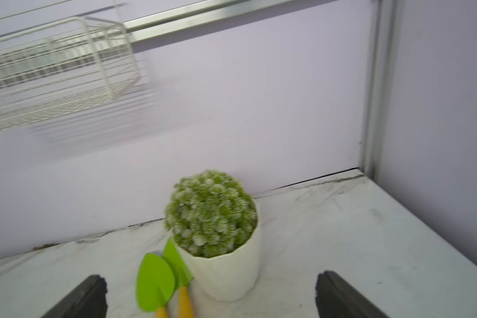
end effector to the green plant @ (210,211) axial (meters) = 0.180
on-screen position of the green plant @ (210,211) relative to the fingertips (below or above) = above
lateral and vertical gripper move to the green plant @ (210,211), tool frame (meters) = left by 0.001 and down by 0.108
